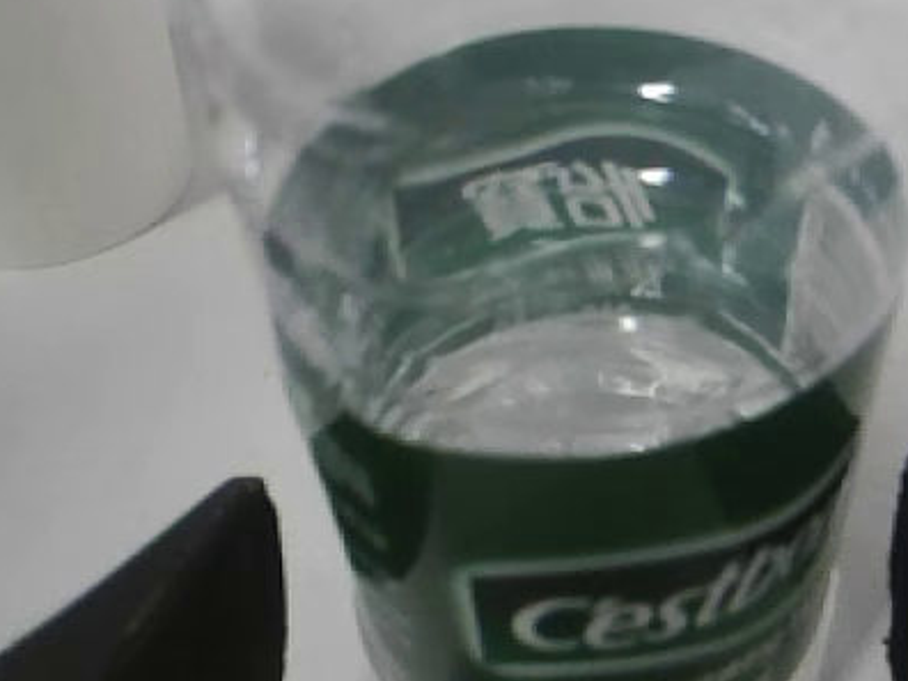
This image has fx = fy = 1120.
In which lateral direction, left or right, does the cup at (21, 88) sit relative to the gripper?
Left.
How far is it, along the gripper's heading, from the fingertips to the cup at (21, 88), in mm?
About 91 mm.
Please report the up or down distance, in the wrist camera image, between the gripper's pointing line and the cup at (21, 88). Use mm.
Up by 28 mm.
